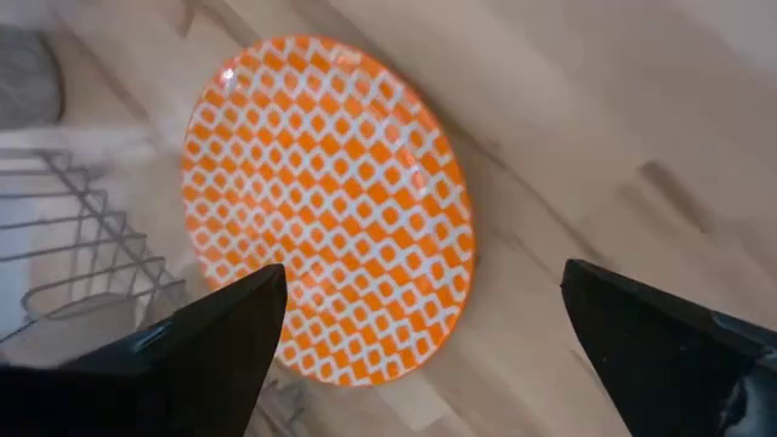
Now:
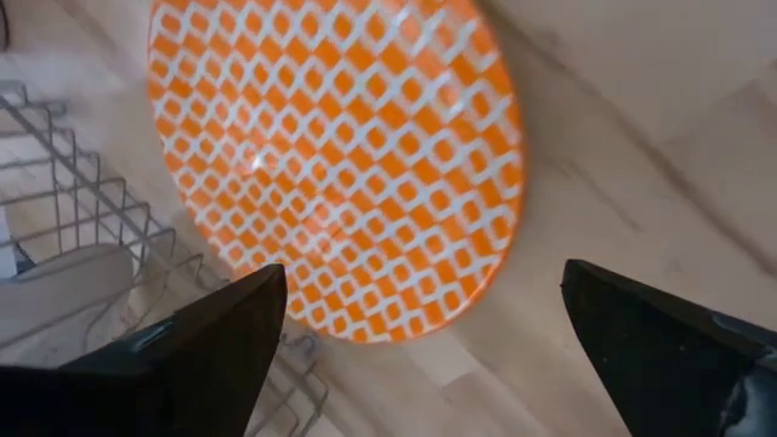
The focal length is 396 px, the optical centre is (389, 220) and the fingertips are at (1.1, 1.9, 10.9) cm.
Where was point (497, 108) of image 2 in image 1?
[454, 192]
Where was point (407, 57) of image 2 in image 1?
[389, 152]
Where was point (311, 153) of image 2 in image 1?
[311, 220]
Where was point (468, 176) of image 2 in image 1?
[434, 242]
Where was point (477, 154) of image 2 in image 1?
[441, 226]
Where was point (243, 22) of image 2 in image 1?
[265, 117]
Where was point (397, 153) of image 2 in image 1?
[380, 223]
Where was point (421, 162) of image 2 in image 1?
[399, 230]
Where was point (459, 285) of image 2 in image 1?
[428, 333]
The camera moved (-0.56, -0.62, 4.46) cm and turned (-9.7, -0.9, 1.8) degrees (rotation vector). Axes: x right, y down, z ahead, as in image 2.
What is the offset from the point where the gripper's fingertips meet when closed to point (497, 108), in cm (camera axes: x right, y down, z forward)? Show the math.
Match in image 1: (454, 192)
Lens distortion: small
Corrected for the turn = (454, 192) rotated by (9.7, 0.9, -1.8) degrees = (460, 121)
Disparity in x = 460 - 497 = -37 px
Pixels from centre = 460 - 389 = 71 px
Depth = (focal length * move right - pixels from centre * move ahead) / disparity = (396 * (-0.56) - 71 * 4.46) / (-37) = (-221.76 - 316.66) / (-37) = -538.42 / (-37) = 14.6 cm
Right of the camera = (x - centre x) * depth / focal length = (497 - 389) * 14.6 / 396 = 4.0 cm
Down from the camera = (y - centre y) * depth / focal length = (108 - 220) * 14.6 / 396 = -4.1 cm
Offset = (right, down, depth) - fingertips = (4.0, -4.1, 14.6) - (1.1, 1.9, 10.9) = (2.9, -6.0, 3.7) cm
Between the fingers? no
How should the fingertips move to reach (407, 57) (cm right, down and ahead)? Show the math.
Match in image 1: (389, 152)
Lens distortion: small
Corrected for the turn = (389, 152) rotated by (9.7, 0.9, -1.8) degrees = (392, 80)
Disparity in y = 80 - 57 = 23 px
Pixels from centre = 80 - 220 = -140 px
Depth = (focal length * move down - pixels from centre * move ahead) / disparity = (396 * (-0.62) - (-140) * 4.46) / 23 = (-245.52 - (-624.4)) / 23 = 378.88 / 23 = 16.5 cm
Right of the camera = (x - centre x) * depth / focal length = (407 - 389) * 16.5 / 396 = 0.8 cm
Down from the camera = (y - centre y) * depth / focal length = (57 - 220) * 16.5 / 396 = -6.8 cm
Offset = (right, down, depth) - fingertips = (0.8, -6.8, 16.5) - (1.1, 1.9, 10.9) = (-0.3, -8.7, 5.6) cm
Between the fingers? no
